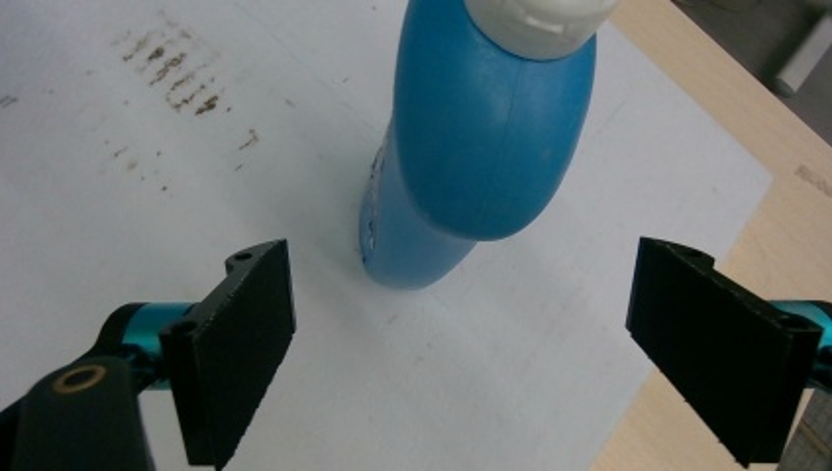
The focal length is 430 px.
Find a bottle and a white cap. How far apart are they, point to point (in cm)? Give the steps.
Bottle: pixel (495, 65), depth ≈ 9.3 cm
White cap: pixel (538, 28), depth ≈ 8.3 cm
Gap across the image ≈ 0.8 cm
Depth gap = 9.3 − 8.3 = 1.0 cm
Distance = √(gap across the image² + depth gap²) = √(0.8² + 1.0²) = 1.3 cm
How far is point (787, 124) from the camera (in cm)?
34.7
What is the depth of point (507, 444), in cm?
24.2
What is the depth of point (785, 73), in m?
1.16
